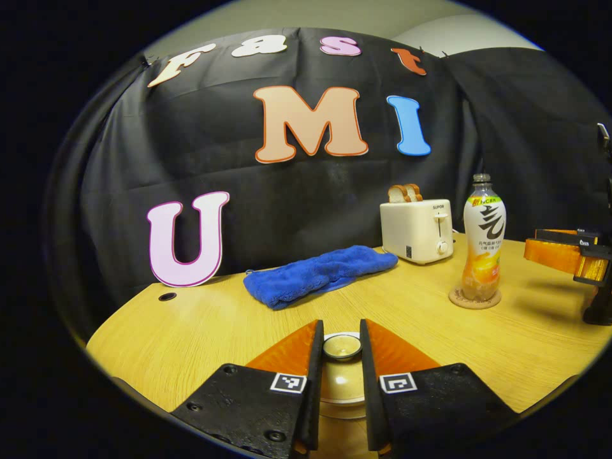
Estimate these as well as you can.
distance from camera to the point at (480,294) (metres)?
0.183 m.
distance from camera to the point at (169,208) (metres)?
0.542 m.
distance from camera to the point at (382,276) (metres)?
0.399 m.
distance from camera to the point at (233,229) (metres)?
0.605 m.
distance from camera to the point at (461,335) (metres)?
0.149 m.
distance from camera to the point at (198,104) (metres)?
0.505 m.
